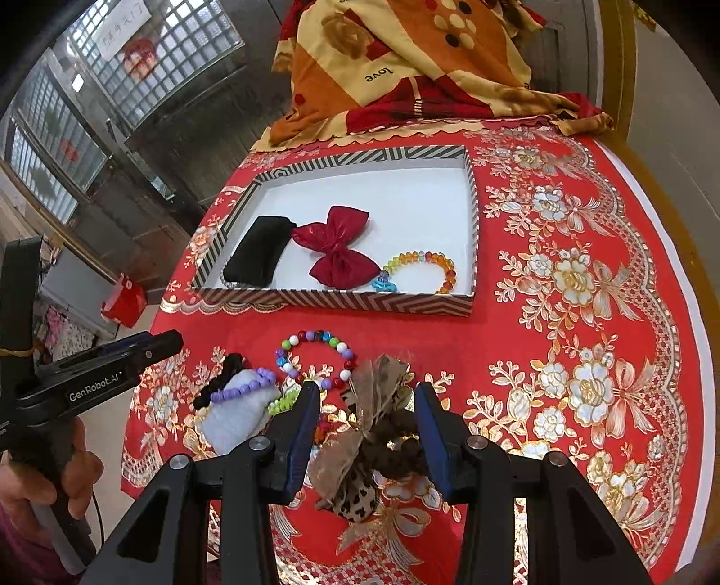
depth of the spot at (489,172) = 30.4 cm
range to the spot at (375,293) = 22.0 cm
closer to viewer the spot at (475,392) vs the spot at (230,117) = The spot at (475,392)
